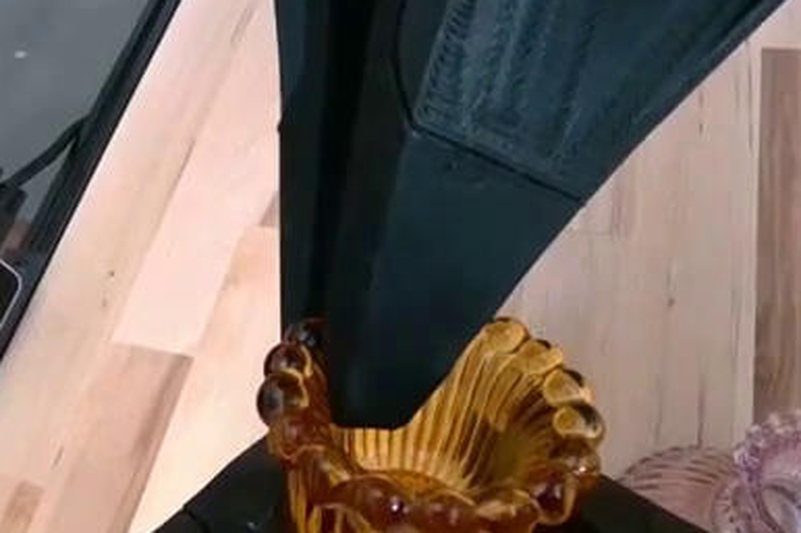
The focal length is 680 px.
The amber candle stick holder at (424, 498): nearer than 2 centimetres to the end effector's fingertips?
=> No.
